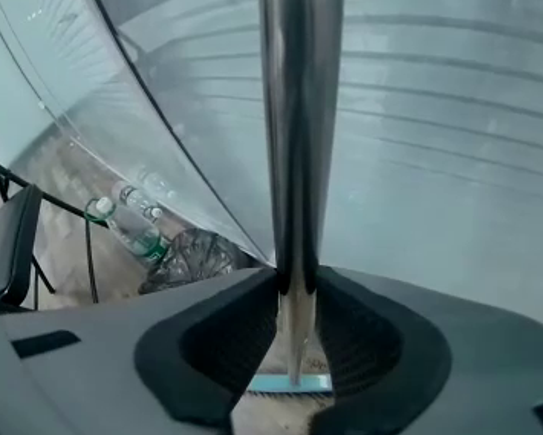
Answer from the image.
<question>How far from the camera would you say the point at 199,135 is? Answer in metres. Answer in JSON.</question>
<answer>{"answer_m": 0.309}</answer>
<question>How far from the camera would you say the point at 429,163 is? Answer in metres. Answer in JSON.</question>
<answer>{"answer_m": 0.161}</answer>
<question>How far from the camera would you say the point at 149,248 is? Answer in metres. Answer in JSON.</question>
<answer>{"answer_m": 0.632}</answer>
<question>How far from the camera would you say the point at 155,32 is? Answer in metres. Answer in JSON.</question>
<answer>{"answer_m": 0.183}</answer>
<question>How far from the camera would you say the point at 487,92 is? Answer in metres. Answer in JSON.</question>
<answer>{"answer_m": 0.093}</answer>
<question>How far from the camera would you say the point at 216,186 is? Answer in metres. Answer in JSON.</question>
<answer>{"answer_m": 0.427}</answer>
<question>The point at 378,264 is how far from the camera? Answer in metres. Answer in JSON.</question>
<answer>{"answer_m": 0.375}</answer>
